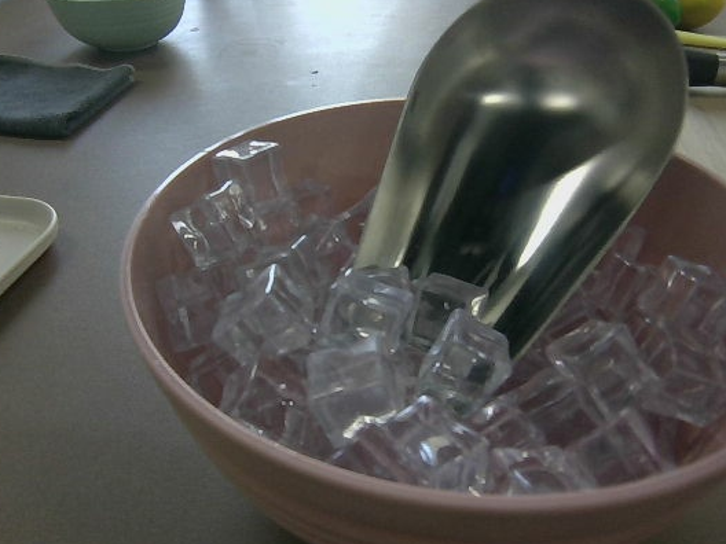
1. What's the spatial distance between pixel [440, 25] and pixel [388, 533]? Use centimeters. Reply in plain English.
From pixel [440, 25] to pixel [388, 533] it is 64.8 cm.
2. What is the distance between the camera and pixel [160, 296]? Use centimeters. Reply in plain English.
In camera coordinates, pixel [160, 296] has a depth of 20.7 cm.
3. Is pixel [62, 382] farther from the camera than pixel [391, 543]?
Yes
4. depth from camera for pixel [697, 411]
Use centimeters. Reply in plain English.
From the viewpoint of this photo, pixel [697, 411] is 18.3 cm away.
